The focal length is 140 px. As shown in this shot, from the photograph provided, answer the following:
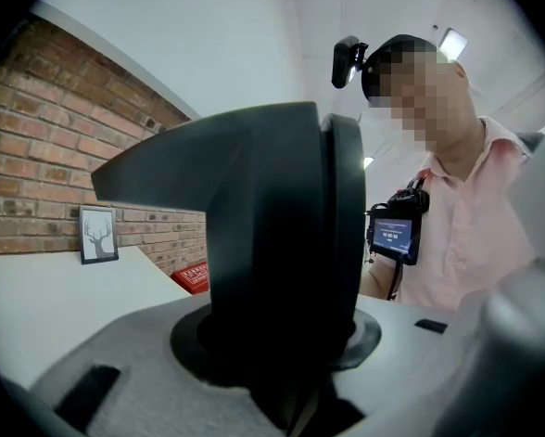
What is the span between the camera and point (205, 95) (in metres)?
0.453

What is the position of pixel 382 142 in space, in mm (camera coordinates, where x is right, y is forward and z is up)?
(2030, 1976, 1398)

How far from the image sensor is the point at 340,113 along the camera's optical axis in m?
1.920

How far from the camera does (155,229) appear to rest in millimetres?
607

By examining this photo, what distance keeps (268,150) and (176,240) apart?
37.21 inches

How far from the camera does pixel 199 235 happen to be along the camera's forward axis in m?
0.961

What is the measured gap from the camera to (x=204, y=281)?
0.852 m

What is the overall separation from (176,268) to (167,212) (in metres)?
0.399

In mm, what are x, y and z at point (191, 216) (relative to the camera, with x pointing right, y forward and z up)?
(-530, 838, 10)

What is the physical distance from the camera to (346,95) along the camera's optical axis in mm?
1552

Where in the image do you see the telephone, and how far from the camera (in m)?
[283, 258], 0.053 m

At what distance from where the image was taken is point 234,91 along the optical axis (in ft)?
1.946

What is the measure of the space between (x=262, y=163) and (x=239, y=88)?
0.932 metres

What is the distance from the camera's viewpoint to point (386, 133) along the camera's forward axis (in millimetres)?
1717

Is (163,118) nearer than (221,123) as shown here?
No

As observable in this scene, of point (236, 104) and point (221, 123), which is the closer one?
point (221, 123)

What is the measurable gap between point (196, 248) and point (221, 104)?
37.09 inches

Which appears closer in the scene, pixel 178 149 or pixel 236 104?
pixel 178 149
